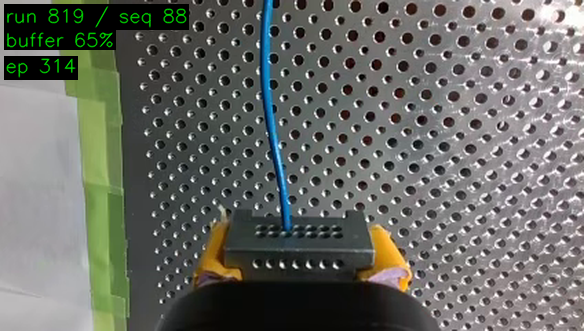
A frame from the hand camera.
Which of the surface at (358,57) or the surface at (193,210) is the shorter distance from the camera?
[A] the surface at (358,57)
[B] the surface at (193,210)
A
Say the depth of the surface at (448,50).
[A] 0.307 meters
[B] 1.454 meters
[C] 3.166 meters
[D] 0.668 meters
A
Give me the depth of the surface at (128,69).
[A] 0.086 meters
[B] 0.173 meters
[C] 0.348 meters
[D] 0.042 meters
C
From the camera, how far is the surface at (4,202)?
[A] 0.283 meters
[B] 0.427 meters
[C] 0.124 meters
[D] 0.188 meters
B
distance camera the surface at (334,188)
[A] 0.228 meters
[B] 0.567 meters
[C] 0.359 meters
C
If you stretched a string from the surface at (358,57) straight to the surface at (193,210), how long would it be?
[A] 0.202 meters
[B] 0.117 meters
A
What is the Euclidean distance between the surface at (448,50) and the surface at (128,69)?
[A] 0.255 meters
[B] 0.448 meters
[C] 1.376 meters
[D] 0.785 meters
A
